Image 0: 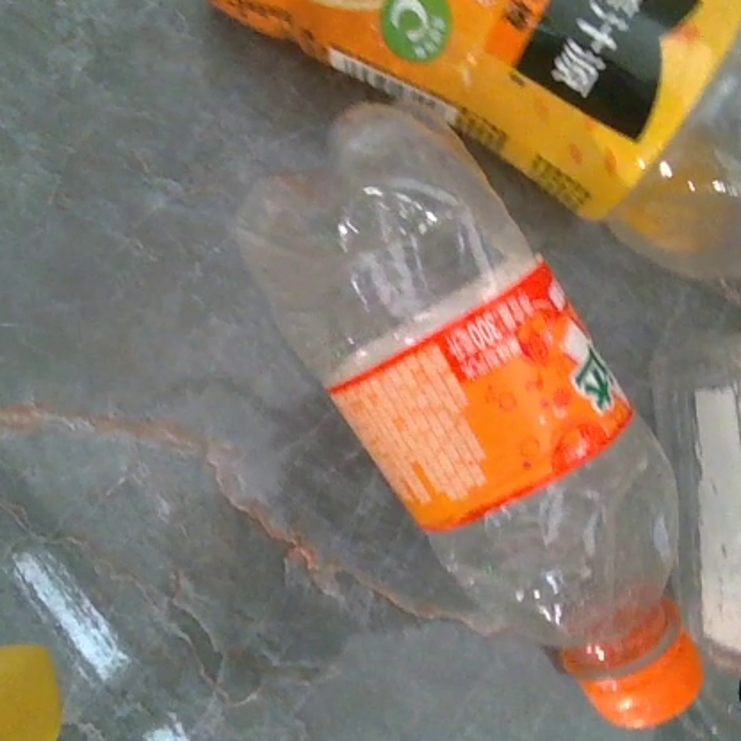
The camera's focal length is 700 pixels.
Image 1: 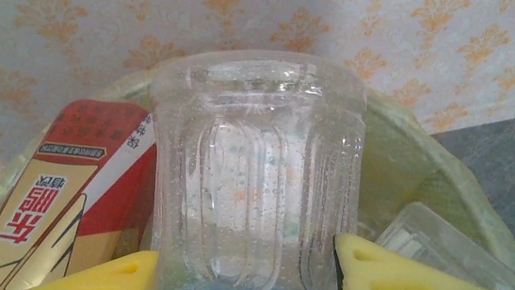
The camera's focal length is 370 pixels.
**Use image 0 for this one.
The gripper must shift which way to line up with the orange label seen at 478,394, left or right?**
right

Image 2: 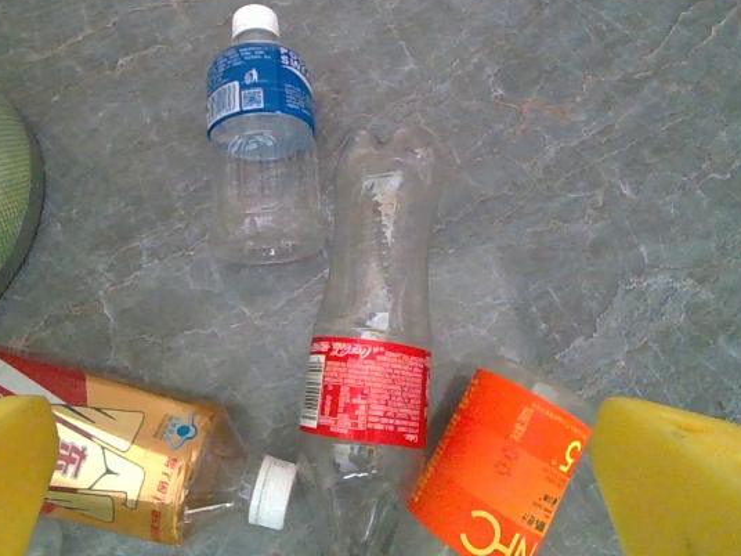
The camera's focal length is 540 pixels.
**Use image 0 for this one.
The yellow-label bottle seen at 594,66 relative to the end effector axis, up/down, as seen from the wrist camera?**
up by 0.072 m

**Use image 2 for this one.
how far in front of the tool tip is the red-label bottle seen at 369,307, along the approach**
0.147 m

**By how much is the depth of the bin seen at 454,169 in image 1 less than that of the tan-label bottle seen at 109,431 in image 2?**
0.058 m

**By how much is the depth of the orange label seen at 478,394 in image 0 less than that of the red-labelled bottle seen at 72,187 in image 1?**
0.022 m

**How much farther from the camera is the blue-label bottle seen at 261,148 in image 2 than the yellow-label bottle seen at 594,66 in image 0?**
0.147 m

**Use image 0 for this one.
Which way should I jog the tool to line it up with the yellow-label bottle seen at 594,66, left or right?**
right

